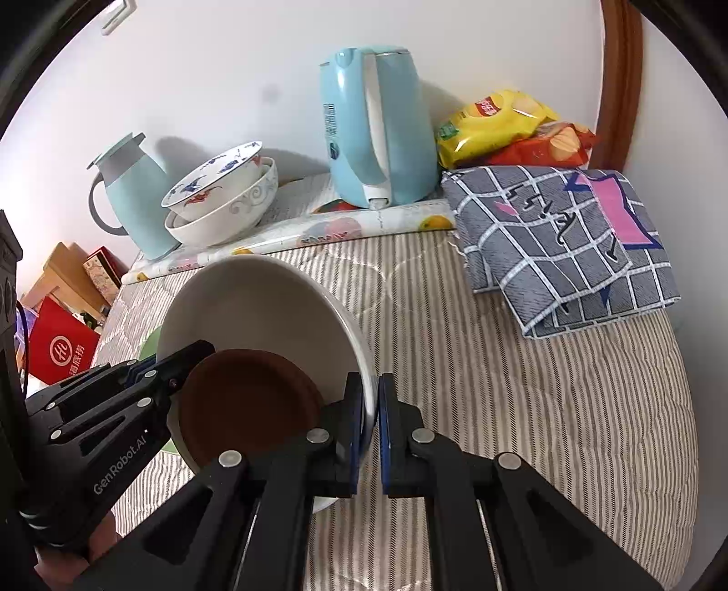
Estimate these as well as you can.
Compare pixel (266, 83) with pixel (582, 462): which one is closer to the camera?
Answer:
pixel (582, 462)
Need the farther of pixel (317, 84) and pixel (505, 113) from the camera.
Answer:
pixel (317, 84)
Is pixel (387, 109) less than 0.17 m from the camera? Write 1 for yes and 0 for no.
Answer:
0
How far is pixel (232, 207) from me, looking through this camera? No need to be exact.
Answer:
0.31 m
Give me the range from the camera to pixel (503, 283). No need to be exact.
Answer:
0.21 m
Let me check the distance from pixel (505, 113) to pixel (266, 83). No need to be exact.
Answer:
0.36 m
